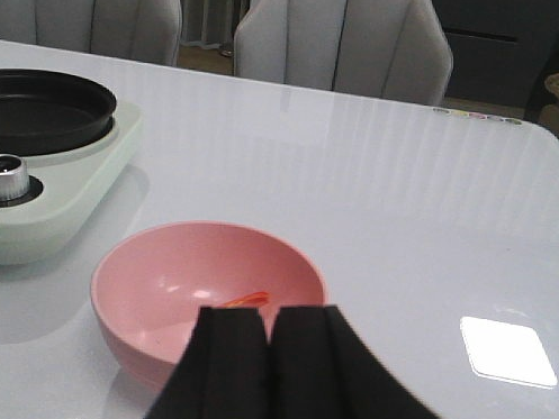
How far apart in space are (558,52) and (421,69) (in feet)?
3.576

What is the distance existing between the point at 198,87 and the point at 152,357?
1.986ft

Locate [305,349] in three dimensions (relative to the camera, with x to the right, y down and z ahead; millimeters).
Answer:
(4, 24, 97)

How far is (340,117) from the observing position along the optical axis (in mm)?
783

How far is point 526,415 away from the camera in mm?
343

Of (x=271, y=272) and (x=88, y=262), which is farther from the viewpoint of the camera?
(x=88, y=262)

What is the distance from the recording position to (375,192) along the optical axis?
1.918ft

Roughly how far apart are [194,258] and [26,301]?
4.49 inches

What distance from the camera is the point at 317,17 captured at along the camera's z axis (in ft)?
4.152

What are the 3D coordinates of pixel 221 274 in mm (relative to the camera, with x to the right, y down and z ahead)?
(-39, 44, 370)

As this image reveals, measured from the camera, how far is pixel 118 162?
457 mm

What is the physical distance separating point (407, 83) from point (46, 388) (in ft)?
3.554

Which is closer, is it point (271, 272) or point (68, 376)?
point (68, 376)

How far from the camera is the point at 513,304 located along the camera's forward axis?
1.448 feet

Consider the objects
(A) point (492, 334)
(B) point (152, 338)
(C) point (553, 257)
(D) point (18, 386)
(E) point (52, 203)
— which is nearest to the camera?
(D) point (18, 386)

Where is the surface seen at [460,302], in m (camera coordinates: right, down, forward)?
(0.138, 0.071, 0.433)

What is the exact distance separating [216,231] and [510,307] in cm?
23.8

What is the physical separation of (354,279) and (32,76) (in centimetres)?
36.0

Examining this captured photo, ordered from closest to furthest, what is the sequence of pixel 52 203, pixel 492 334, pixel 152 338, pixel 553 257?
pixel 152 338 → pixel 52 203 → pixel 492 334 → pixel 553 257

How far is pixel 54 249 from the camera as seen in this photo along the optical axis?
37.0cm

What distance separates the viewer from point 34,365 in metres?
0.319

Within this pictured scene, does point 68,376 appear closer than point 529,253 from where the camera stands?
Yes

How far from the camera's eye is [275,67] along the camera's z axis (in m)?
1.253
